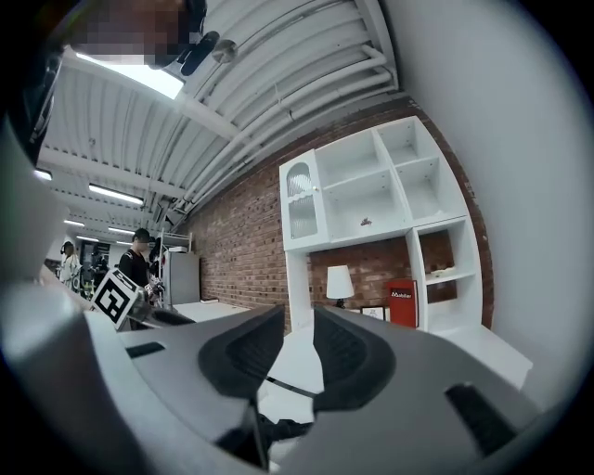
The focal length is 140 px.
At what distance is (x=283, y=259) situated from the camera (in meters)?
1.272

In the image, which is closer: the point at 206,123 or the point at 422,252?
the point at 422,252

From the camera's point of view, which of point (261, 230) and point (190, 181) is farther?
point (190, 181)

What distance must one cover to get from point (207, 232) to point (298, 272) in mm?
2154

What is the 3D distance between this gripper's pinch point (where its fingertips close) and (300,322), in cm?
88.2

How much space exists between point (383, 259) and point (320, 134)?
1339 mm

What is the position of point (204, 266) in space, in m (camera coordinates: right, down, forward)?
(-1.654, 0.532, 2.159)

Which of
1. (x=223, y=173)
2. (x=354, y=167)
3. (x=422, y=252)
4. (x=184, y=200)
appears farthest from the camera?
(x=184, y=200)

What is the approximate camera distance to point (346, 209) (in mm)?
951

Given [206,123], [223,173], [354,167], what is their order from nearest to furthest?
[354,167], [206,123], [223,173]

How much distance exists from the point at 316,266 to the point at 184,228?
157.12 inches

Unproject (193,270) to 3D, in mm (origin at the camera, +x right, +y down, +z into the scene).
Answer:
(-1830, 591, 2062)

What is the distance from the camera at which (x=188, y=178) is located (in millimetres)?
2263

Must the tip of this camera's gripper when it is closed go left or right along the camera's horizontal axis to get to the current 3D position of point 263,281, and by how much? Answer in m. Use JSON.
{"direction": "left", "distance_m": 0.359}

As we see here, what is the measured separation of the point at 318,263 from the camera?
1.078m

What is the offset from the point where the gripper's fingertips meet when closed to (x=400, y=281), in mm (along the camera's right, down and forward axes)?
(547, 188, 527)

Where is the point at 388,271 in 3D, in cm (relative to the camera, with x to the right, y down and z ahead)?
(58.1, 22.8, 81.0)

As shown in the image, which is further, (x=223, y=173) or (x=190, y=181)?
(x=190, y=181)

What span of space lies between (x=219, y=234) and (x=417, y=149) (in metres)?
2.472

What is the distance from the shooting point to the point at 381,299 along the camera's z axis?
80.0cm

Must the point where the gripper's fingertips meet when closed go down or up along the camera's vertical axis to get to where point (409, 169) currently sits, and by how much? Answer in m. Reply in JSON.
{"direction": "up", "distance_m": 0.417}

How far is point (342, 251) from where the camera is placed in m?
0.993

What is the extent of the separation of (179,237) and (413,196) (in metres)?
3.655

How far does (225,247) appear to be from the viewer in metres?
1.852

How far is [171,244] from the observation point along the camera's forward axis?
244.0 centimetres

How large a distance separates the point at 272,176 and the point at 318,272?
1180 mm

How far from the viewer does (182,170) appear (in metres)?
2.012
